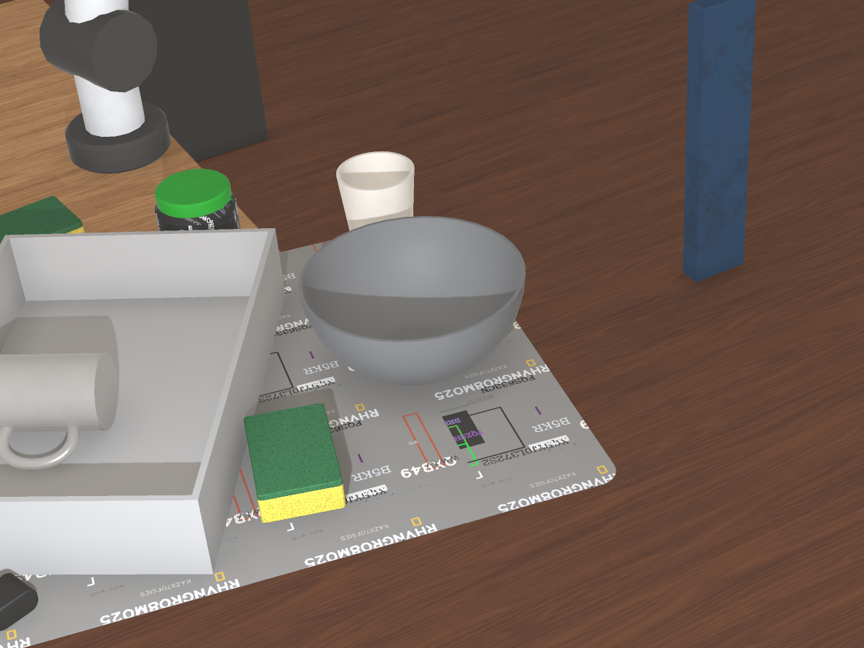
- Which lies at the greater depth: the sponge at [294, 463] or the bowl at [413, 297]?
- The bowl
- Depth order question: does pixel [772, 323] come after the mug at [55, 399] going away from the camera? (yes/no)
- Yes
- Checking: how far is the bowl at [413, 297] from the mug at [55, 399]? Give it in meters.
- ~0.34 m
- How far does pixel [340, 477] lie from the point of view of this shot? Give it in meters.
- ~1.24 m
